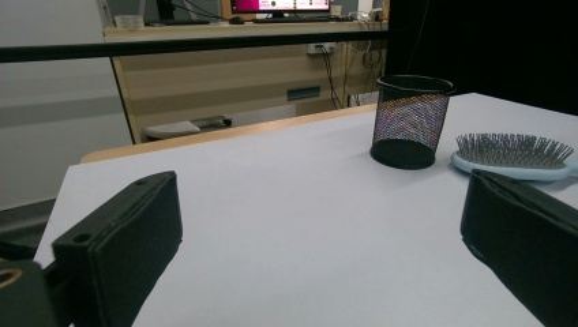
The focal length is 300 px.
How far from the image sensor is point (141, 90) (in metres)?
1.304

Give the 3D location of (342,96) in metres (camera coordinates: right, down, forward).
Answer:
(0.322, -0.410, 1.789)

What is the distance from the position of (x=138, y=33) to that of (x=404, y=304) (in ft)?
4.405

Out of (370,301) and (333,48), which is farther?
(333,48)

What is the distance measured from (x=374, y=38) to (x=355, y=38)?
105mm

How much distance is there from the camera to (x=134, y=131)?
1346 millimetres

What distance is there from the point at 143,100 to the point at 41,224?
697 mm

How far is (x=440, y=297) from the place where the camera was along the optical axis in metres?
0.199

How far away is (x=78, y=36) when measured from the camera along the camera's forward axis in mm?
1110

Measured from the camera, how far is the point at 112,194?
1.051 feet

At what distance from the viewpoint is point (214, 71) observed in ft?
4.607

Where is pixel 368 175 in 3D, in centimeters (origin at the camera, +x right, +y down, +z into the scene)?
(9.5, 1.3, 35.4)

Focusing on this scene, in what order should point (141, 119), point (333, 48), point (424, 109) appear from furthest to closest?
point (333, 48), point (141, 119), point (424, 109)

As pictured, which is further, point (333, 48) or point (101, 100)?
point (333, 48)

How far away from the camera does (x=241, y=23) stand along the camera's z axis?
1490 millimetres

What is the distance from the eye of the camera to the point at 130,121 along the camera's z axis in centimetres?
132.1

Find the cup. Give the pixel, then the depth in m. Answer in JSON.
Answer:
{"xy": [412, 121], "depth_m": 0.338}

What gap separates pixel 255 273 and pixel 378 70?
5.977ft
